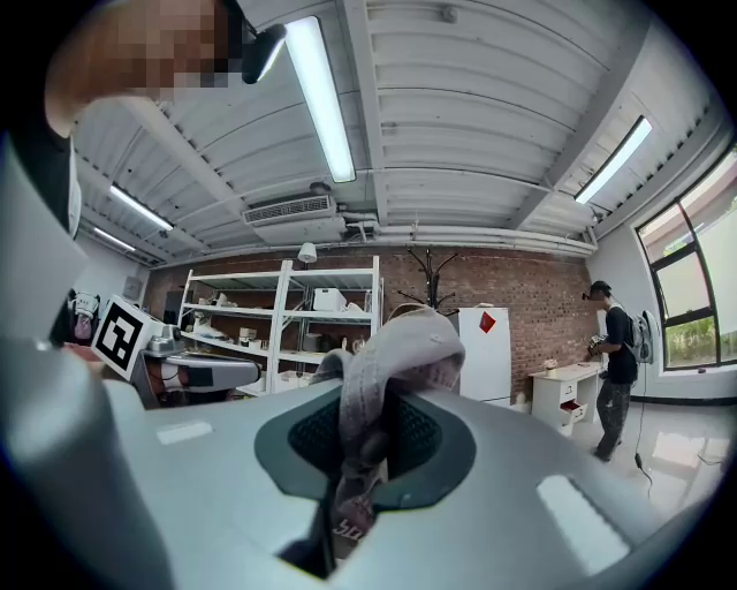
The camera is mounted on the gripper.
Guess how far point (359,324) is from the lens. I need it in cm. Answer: 214.0
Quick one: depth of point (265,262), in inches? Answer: 107.5
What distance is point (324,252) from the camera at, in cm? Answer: 257.9
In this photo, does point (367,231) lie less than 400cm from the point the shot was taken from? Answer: yes
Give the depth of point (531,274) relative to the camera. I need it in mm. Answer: 2027
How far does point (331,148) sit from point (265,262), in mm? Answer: 2341
